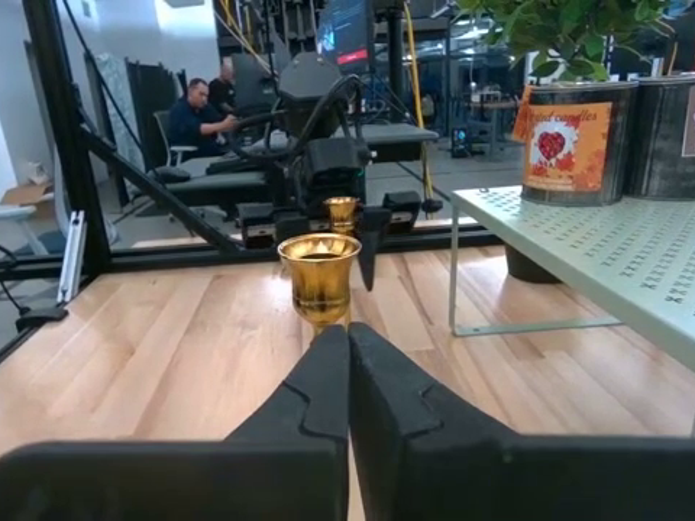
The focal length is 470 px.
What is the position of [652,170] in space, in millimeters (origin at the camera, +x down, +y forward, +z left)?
(-70, 386, -234)

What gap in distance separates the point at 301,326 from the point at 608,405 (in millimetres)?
299

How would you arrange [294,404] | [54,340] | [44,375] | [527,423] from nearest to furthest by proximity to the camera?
[294,404]
[527,423]
[44,375]
[54,340]

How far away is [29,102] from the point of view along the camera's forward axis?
454.2 centimetres

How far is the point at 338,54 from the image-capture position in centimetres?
117.2

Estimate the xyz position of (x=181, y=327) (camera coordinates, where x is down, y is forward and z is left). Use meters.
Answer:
(0.080, 0.542, 0.197)

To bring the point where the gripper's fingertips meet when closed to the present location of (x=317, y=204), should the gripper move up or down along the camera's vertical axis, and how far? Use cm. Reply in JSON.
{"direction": "up", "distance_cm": 7.4}

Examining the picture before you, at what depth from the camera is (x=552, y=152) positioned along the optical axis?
385mm

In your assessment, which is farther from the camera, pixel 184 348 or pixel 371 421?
pixel 184 348

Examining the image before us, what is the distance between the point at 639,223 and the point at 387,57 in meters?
1.274

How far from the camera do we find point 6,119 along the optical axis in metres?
4.332

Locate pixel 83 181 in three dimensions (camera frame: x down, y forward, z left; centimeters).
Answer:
(-12.1, 68.6, 40.5)

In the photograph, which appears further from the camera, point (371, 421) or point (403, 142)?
point (403, 142)

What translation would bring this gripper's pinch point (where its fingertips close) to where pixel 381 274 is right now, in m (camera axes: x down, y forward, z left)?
(0.001, 0.572, -0.046)

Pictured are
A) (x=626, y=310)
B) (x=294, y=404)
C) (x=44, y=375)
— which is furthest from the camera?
(x=44, y=375)

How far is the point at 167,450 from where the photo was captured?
3.4 cm

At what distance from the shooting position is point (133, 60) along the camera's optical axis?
4.947 m

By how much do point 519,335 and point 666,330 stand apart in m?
0.313

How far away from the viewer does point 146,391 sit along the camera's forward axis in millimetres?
422

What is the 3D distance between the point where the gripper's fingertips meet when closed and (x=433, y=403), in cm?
4.2

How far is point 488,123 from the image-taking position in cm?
563.1

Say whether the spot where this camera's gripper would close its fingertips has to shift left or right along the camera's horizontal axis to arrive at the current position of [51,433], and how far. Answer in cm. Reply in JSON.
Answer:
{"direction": "left", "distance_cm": 24.6}

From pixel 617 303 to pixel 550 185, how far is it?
18.6 cm

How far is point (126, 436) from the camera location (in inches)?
14.31

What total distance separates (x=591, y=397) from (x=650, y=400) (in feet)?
0.142

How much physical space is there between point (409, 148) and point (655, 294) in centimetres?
96.8
